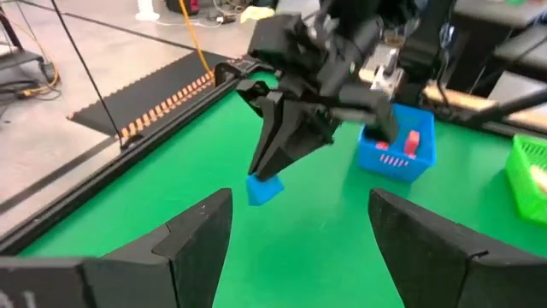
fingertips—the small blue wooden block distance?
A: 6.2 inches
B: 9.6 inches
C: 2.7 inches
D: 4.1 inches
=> A
